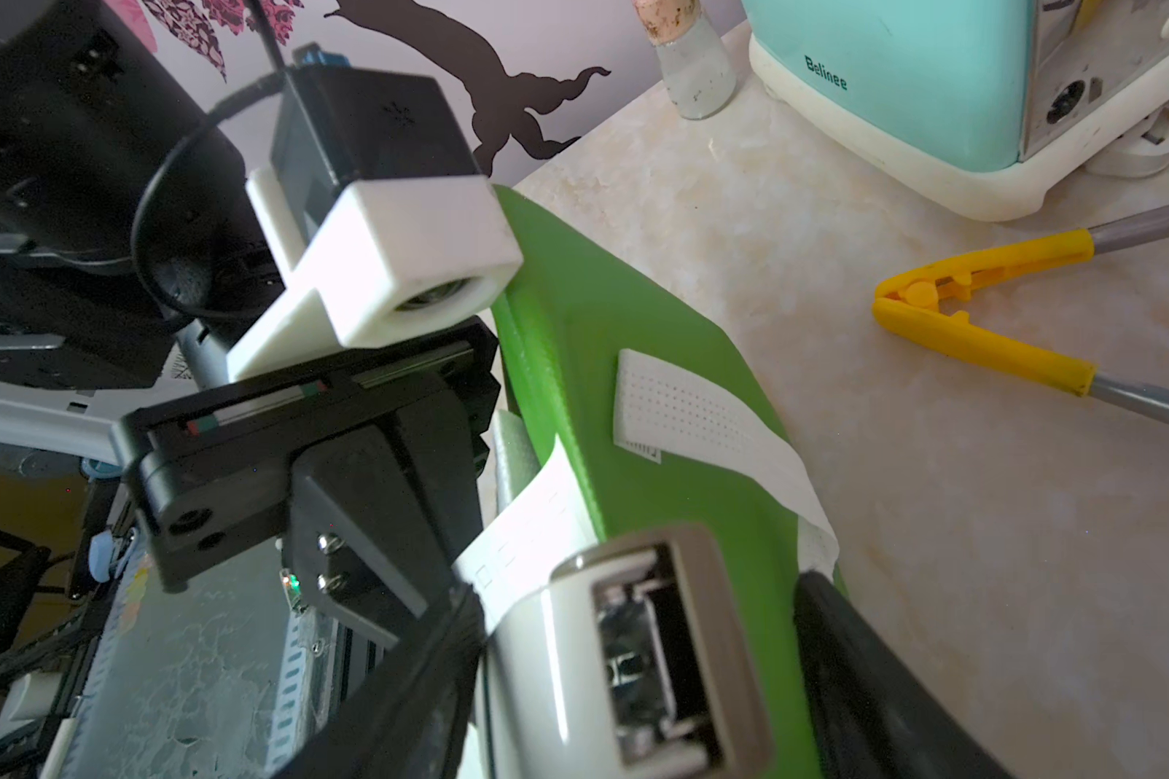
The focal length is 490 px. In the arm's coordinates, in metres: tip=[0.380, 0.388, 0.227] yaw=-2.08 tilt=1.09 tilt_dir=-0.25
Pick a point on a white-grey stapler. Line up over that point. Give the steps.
White-grey stapler: at (635, 664)
Spot straight below the gripper: (815, 646)
Offset right in the picture ≈ 0.015 m (measured in the arm's xy plane; from this camera angle, the point appears left of the landing spot)
Offset up in the picture ≈ -0.008 m
Picture right, in the arm's axes = (cos(yaw), sin(yaw)) = (cos(-2.08), sin(-2.08)) = (-0.487, -0.873)
Picture up, in the arm's axes = (-sin(yaw), cos(yaw)) = (0.873, -0.487)
Move = offset right * picture right + offset up * picture up = 0.015 * (-0.487, -0.873) + (-0.008) * (0.873, -0.487) = (-0.014, -0.009) m
New position = tip + move = (0.380, 0.388) + (-0.014, -0.009) = (0.366, 0.379) m
Length of the move = sqrt((-0.014)^2 + (-0.009)^2) = 0.017 m
Lined up before the move (within 0.02 m)? 0.017 < 0.02, so yes
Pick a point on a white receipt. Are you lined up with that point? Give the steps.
White receipt: at (529, 519)
Spot straight below the gripper: (815, 646)
Offset right in the picture ≈ -0.015 m
Offset up in the picture ≈ 0.015 m
Picture right, in the arm's axes = (cos(yaw), sin(yaw)) = (cos(-2.08), sin(-2.08)) = (-0.487, -0.873)
Picture up, in the arm's axes = (-sin(yaw), cos(yaw)) = (0.873, -0.487)
Move = offset right * picture right + offset up * picture up = -0.015 * (-0.487, -0.873) + 0.015 * (0.873, -0.487) = (0.020, 0.006) m
New position = tip + move = (0.380, 0.388) + (0.020, 0.006) = (0.400, 0.394) m
Length of the move = sqrt(0.020^2 + 0.006^2) = 0.021 m
Lined up (within 0.02 m)? 0.021 >= 0.02, so no
